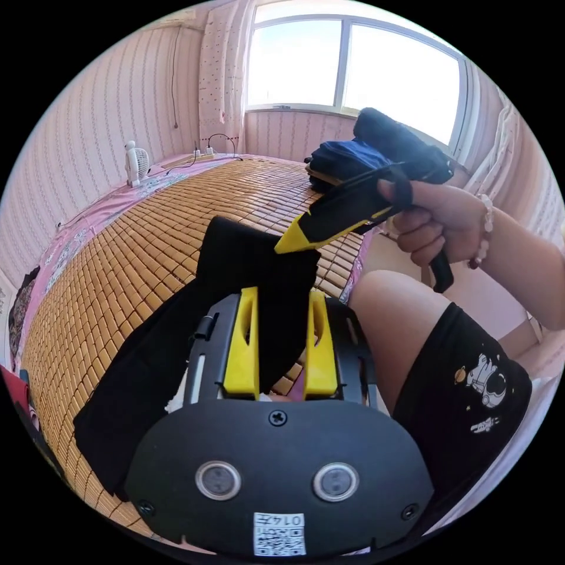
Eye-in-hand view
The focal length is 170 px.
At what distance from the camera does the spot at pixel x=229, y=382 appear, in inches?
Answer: It's 2.4 inches away.
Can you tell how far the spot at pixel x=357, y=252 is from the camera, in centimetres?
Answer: It's roughly 34.1 centimetres from the lens.
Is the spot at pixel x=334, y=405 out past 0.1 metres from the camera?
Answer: no
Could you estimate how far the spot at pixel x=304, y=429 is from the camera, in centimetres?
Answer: 4.2 centimetres, roughly.
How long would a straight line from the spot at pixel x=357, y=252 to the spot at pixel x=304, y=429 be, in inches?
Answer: Straight line: 14.2 inches.
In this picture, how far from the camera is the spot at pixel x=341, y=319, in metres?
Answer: The depth is 0.093 metres.
